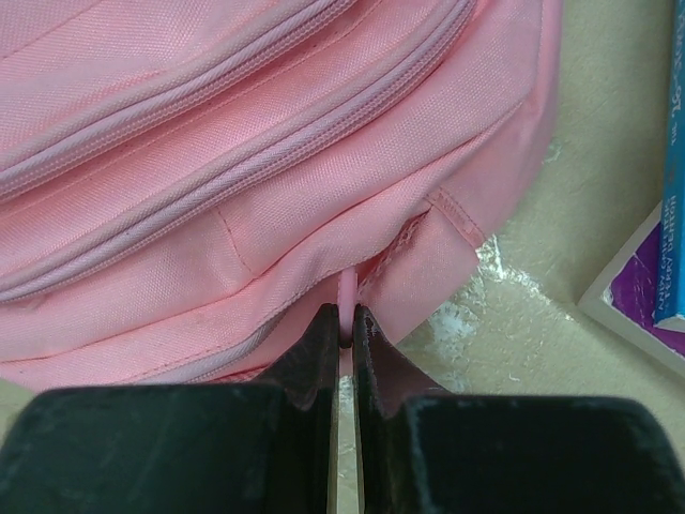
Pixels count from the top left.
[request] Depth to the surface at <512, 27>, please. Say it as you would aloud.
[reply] Thirteen centimetres.
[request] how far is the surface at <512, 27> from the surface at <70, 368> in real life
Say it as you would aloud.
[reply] Eighteen centimetres.
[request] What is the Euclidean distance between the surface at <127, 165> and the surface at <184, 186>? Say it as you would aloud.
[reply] Two centimetres.
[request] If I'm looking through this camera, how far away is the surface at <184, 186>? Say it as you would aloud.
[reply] Twelve centimetres.
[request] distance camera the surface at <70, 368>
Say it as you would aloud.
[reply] Fourteen centimetres.
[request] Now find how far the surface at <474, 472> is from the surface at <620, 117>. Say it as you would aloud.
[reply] Twenty-one centimetres.
